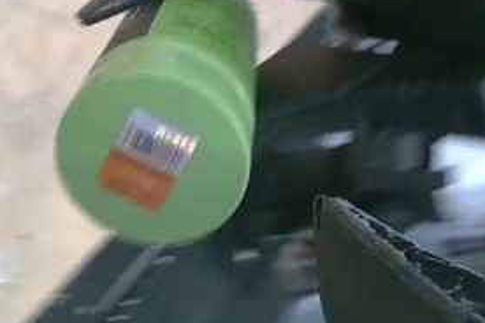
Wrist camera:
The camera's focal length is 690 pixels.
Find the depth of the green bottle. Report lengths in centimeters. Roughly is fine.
17
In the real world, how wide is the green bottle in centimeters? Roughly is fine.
5
